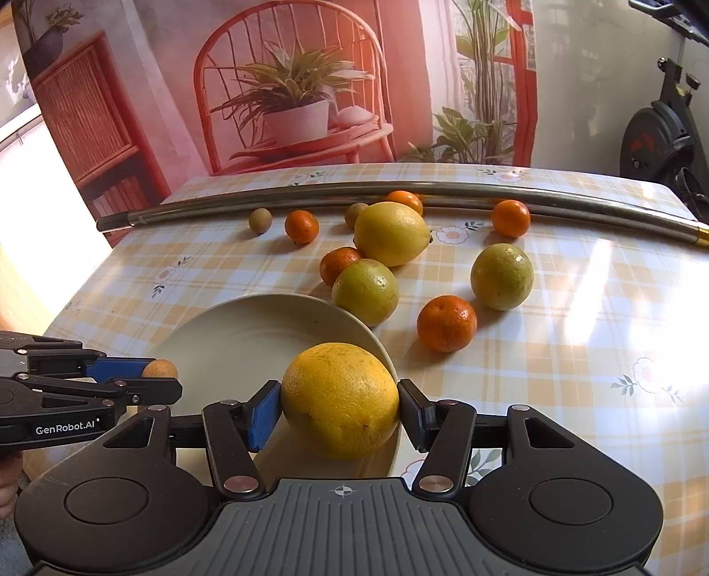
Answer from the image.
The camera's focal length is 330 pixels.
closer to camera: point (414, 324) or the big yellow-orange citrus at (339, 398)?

big yellow-orange citrus at (339, 398)

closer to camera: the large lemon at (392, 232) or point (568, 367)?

point (568, 367)

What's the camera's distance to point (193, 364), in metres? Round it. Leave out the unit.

0.24

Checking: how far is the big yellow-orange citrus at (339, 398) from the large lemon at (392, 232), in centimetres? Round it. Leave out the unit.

17

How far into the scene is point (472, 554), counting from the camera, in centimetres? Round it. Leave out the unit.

4

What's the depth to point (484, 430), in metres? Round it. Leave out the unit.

0.09

